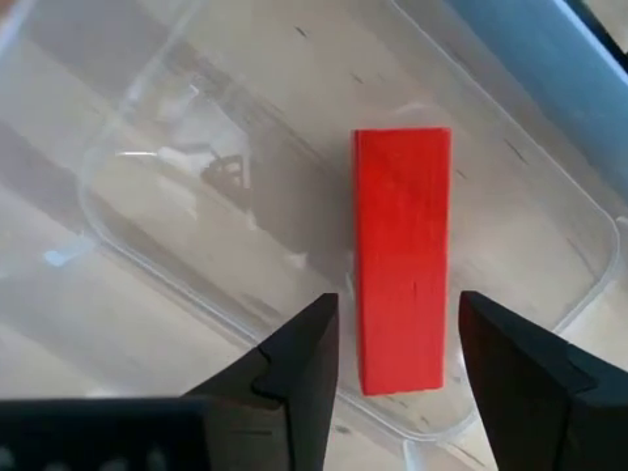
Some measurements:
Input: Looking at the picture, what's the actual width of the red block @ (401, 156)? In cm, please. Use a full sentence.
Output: The red block @ (401, 156) measures 2.8 centimetres across.
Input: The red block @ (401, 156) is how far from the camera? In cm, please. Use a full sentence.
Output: The range from the camera to the red block @ (401, 156) is 12.5 centimetres.
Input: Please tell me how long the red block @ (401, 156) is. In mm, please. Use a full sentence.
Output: The estimated length of the red block @ (401, 156) is 85 millimetres.
